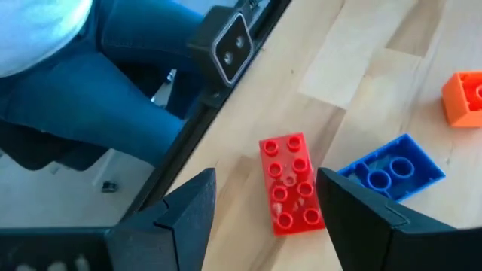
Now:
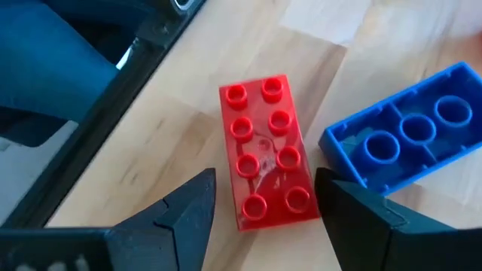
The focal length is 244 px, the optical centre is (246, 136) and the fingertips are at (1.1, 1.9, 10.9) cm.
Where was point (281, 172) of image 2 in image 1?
[301, 198]
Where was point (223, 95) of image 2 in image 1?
[262, 147]
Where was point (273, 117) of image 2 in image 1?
[294, 163]
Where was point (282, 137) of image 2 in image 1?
[301, 176]
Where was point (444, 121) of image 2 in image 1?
[396, 174]
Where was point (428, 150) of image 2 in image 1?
[387, 194]
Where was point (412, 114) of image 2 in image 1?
[376, 169]
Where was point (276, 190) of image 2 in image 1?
[297, 210]
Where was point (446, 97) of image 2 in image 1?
[397, 158]
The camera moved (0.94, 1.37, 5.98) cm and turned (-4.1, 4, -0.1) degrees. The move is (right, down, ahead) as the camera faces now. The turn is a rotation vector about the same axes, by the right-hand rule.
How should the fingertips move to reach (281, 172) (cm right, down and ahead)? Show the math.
In image 1: (301, 198)
Lens distortion: small
With the camera's turn undone = (301, 198) rotated by (4.1, -4, 0.1) degrees = (283, 179)
Shift in y = 179 - 172 = 7 px, too small to triangulate
Estimated depth ≈ 9.5 cm
Right of the camera = (x - centre x) * depth / focal length = (281 - 246) * 9.5 / 244 = 1.4 cm
Down from the camera = (y - centre y) * depth / focal length = (172 - 136) * 9.5 / 244 = 1.4 cm
From the fingertips = (right, down, depth) - fingertips = (1.4, 1.4, 9.5) - (1.1, 1.9, 10.9) = (0.3, -0.5, -1.4) cm
Would the fingertips close on that exact spot? yes
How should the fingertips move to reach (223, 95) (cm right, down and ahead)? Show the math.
In image 1: (262, 147)
Lens distortion: small
With the camera's turn undone = (262, 147) rotated by (4.1, -4, 0.1) degrees = (245, 130)
Shift in y = 130 - 95 = 35 px
Pixels from centre = 130 - 136 = -6 px
Depth = (focal length * move down - pixels from centre * move ahead) / shift = (244 * 1.37 - (-6) * 5.98) / 35 = (334.28 - (-35.88)) / 35 = 370.16 / 35 = 10.6 cm
Right of the camera = (x - centre x) * depth / focal length = (223 - 246) * 10.6 / 244 = -1.0 cm
Down from the camera = (y - centre y) * depth / focal length = (95 - 136) * 10.6 / 244 = -1.8 cm
From the fingertips = (right, down, depth) - fingertips = (-1.0, -1.8, 10.6) - (1.1, 1.9, 10.9) = (-2.1, -3.7, -0.3) cm
Would the fingertips close on that exact spot? no
